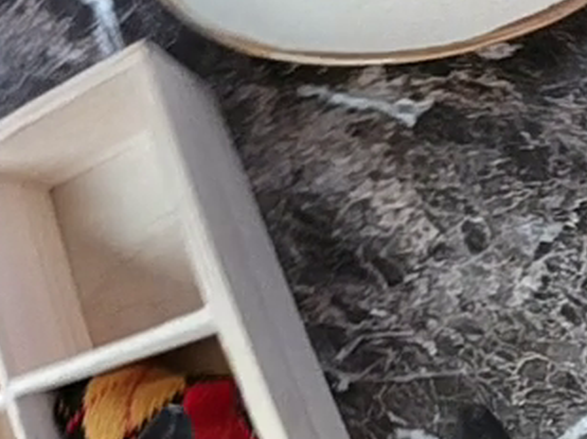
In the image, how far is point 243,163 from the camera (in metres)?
0.22

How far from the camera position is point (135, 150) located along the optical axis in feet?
0.76

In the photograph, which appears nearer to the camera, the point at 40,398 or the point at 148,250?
the point at 40,398

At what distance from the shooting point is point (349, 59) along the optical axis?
0.19 meters

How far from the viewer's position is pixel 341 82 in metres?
0.22

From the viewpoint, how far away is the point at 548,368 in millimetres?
189

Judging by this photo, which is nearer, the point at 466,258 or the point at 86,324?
the point at 466,258

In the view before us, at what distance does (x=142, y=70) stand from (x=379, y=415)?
12.9 centimetres

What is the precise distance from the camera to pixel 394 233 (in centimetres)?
20.6

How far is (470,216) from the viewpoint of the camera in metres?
0.20

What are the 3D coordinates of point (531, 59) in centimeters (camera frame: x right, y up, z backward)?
(7.8, 5.1, -19.9)

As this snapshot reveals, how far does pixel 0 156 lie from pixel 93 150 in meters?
0.04

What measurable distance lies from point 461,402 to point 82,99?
149 millimetres

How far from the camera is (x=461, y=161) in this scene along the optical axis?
20.3 centimetres

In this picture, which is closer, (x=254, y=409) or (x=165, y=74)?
(x=254, y=409)

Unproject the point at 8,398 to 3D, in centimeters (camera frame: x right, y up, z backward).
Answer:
(-8.5, -5.5, -17.9)

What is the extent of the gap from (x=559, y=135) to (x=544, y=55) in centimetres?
2.7

